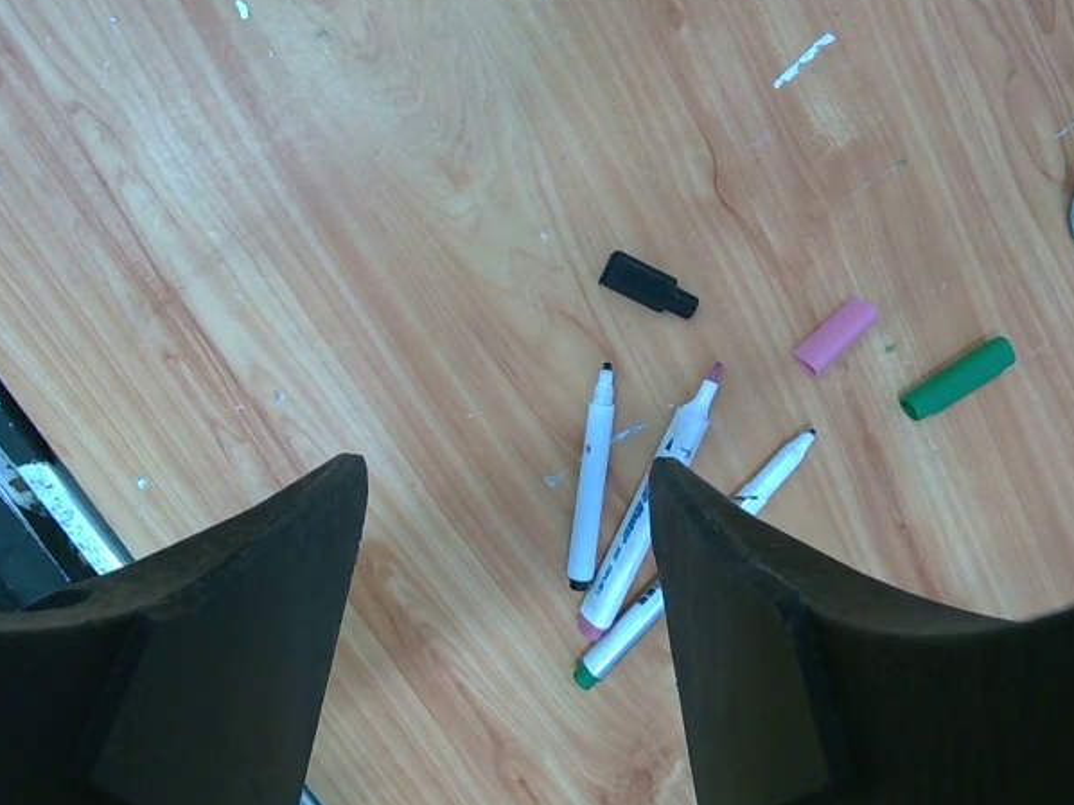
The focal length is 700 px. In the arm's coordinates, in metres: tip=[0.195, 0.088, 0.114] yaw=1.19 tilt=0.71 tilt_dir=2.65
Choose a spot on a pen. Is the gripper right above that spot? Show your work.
Pen: pixel (598, 430)
Where the gripper would land: (489, 392)
Offset right in the image ~ 0.038 m
Offset up in the image ~ -0.013 m
Image right, in the arm's axes = (cos(yaw), sin(yaw)) = (cos(1.19), sin(1.19)) = (0.372, 0.928)
Image up, in the arm's axes = (-sin(yaw), cos(yaw)) = (-0.928, 0.372)
Move = offset right * image right + offset up * image up = 0.038 * (0.372, 0.928) + (-0.013) * (-0.928, 0.372) = (0.026, 0.030) m
Target = tip + move = (0.195, 0.088) + (0.026, 0.030) = (0.221, 0.118) m
Distance to move = sqrt(0.026**2 + 0.030**2) = 0.040 m
Lined up (within 0.02 m)? 0.040 >= 0.02, so no
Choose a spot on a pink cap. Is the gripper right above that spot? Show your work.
Pink cap: pixel (850, 322)
Where the gripper would land: (489, 392)
Offset right in the image ~ 0.128 m
Offset up in the image ~ 0.025 m
Image right, in the arm's axes = (cos(yaw), sin(yaw)) = (cos(1.19), sin(1.19)) = (0.372, 0.928)
Image up, in the arm's axes = (-sin(yaw), cos(yaw)) = (-0.928, 0.372)
Move = offset right * image right + offset up * image up = 0.128 * (0.372, 0.928) + 0.025 * (-0.928, 0.372) = (0.024, 0.128) m
Target = tip + move = (0.195, 0.088) + (0.024, 0.128) = (0.219, 0.216) m
Distance to move = sqrt(0.024**2 + 0.128**2) = 0.130 m
Lined up (within 0.02 m)? 0.130 >= 0.02, so no
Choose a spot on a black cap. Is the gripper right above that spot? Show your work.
Black cap: pixel (631, 277)
Where the gripper would land: (489, 392)
Offset right in the image ~ 0.047 m
Offset up in the image ~ 0.040 m
Image right, in the arm's axes = (cos(yaw), sin(yaw)) = (cos(1.19), sin(1.19)) = (0.372, 0.928)
Image up, in the arm's axes = (-sin(yaw), cos(yaw)) = (-0.928, 0.372)
Move = offset right * image right + offset up * image up = 0.047 * (0.372, 0.928) + 0.040 * (-0.928, 0.372) = (-0.020, 0.058) m
Target = tip + move = (0.195, 0.088) + (-0.020, 0.058) = (0.175, 0.146) m
Distance to move = sqrt((-0.020)**2 + 0.058**2) = 0.061 m
Lined up (within 0.02 m)? 0.061 >= 0.02, so no
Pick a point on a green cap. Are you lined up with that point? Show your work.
Green cap: pixel (985, 363)
Where the gripper would land: (489, 392)
Offset right in the image ~ 0.180 m
Offset up in the image ~ 0.010 m
Image right, in the arm's axes = (cos(yaw), sin(yaw)) = (cos(1.19), sin(1.19)) = (0.372, 0.928)
Image up, in the arm's axes = (-sin(yaw), cos(yaw)) = (-0.928, 0.372)
Move = offset right * image right + offset up * image up = 0.180 * (0.372, 0.928) + 0.010 * (-0.928, 0.372) = (0.058, 0.171) m
Target = tip + move = (0.195, 0.088) + (0.058, 0.171) = (0.253, 0.259) m
Distance to move = sqrt(0.058**2 + 0.171**2) = 0.181 m
Lined up (within 0.02 m)? 0.181 >= 0.02, so no
